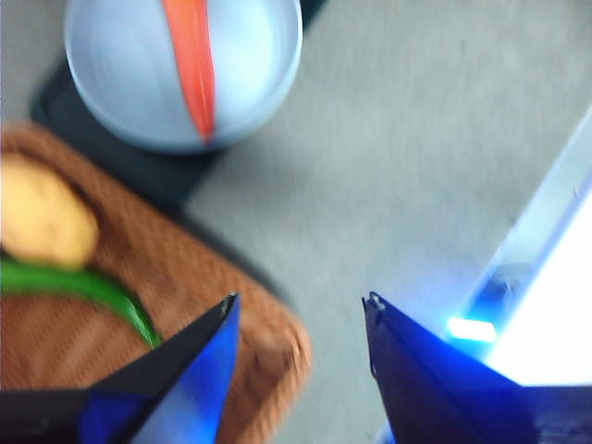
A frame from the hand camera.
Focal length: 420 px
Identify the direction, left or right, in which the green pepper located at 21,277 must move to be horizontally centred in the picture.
Right
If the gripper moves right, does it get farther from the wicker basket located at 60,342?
Yes
